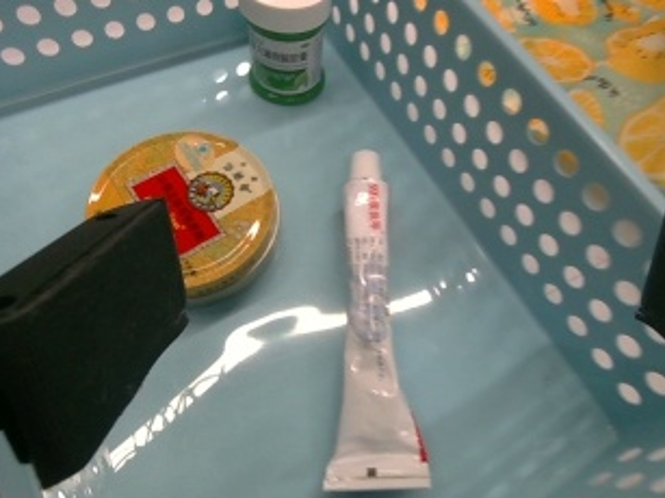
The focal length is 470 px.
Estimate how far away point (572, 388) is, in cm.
18.9
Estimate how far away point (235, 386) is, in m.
0.175
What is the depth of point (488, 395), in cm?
18.4
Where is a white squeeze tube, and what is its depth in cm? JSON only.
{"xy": [369, 358], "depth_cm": 16.6}
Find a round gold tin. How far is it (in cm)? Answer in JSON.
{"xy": [206, 204], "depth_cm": 18.0}
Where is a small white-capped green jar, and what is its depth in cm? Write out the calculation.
Location: (287, 50)
Endpoints: (250, 53), (321, 53)
Span in the image = 321 - 250 = 71 px
Actual span: about 3.3 cm
Distance from the camera = focal length * actual span / span in the image = 470 * 3.3 / 71 = 21.8 cm
